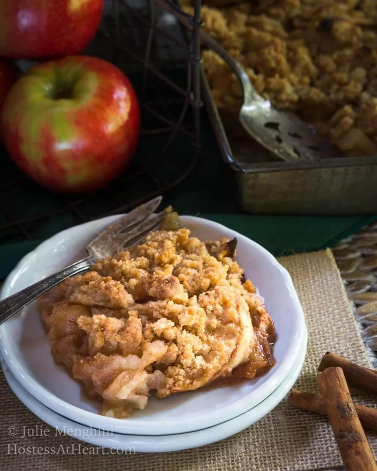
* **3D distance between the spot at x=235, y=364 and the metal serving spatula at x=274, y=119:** 8.0 inches
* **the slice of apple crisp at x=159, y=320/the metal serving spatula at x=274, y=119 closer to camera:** the slice of apple crisp
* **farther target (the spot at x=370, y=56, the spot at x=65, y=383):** the spot at x=370, y=56
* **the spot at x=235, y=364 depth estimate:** 15.3 inches
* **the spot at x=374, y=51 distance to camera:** 21.8 inches
